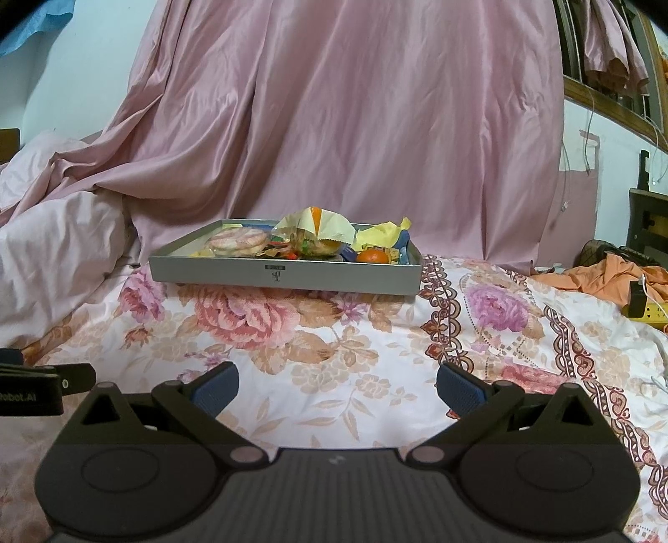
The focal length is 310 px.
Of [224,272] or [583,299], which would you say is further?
[583,299]

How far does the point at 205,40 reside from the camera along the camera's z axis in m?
0.476

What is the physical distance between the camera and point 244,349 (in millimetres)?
347

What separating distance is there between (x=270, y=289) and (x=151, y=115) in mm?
499

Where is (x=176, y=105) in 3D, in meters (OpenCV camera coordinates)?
(-0.346, -0.396, 0.514)

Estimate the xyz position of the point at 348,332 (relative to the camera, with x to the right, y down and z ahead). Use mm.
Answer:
(14, 53, 377)

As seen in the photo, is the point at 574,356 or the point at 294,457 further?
the point at 574,356

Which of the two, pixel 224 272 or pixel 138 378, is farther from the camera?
pixel 224 272

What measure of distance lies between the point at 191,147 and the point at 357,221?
380mm

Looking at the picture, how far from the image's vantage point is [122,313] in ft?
1.206

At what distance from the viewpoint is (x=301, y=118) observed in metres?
0.635

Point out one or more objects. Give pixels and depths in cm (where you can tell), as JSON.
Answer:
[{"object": "yellow power strip", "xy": [649, 311]}, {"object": "pink curtain", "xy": [376, 117], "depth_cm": 57.5}, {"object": "floral bedspread", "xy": [334, 334], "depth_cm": 37.6}, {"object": "pink round packet", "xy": [238, 241], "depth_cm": 35.1}, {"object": "crinkled yellow wrapper", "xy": [375, 236], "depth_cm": 55.8}, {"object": "small orange fruit", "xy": [373, 256], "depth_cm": 34.4}]

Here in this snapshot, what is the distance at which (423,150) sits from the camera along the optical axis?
0.609 metres

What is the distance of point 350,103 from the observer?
59.4 centimetres

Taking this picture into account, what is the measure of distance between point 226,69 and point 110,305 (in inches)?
21.36

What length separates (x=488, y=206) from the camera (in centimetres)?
68.3

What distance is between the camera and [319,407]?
10.71 inches

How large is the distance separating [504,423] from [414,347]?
293 mm
